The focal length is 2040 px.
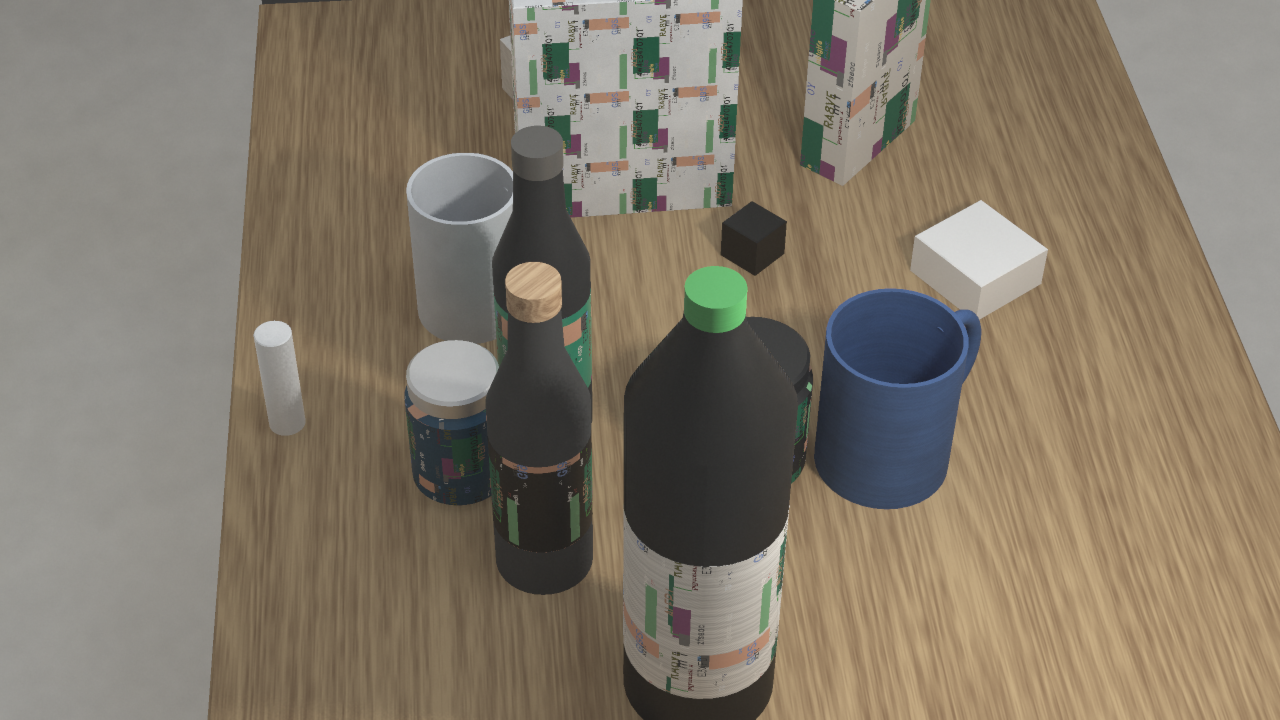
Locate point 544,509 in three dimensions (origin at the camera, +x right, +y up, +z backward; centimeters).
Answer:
(-5.5, -8.6, -118.2)

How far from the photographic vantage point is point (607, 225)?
58.18 inches

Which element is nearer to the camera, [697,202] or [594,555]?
[594,555]

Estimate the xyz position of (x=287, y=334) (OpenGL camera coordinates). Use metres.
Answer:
(-0.221, 0.016, -1.278)

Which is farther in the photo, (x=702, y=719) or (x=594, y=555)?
(x=594, y=555)

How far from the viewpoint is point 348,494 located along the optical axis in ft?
4.242

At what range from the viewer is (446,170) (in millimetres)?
1369

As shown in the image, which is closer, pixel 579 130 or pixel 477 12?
pixel 579 130

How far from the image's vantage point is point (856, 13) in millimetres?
1403

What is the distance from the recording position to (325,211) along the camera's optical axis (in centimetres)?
148.7

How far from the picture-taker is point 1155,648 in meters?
1.212

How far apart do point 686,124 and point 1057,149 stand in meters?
0.303

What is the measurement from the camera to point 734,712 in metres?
1.151

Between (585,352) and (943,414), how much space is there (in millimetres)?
225

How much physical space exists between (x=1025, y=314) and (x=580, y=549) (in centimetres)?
38.6

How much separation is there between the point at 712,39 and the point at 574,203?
0.167 m

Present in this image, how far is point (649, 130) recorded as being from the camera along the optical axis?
4.705ft
